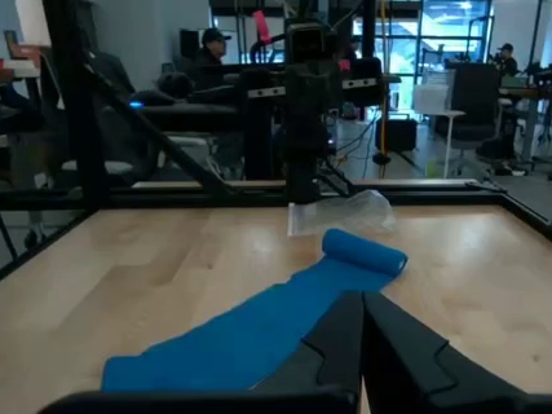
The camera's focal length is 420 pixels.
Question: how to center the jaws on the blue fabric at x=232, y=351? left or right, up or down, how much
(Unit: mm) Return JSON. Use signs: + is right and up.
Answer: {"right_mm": -88, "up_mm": -168}

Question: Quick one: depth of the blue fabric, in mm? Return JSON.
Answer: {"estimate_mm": 367}

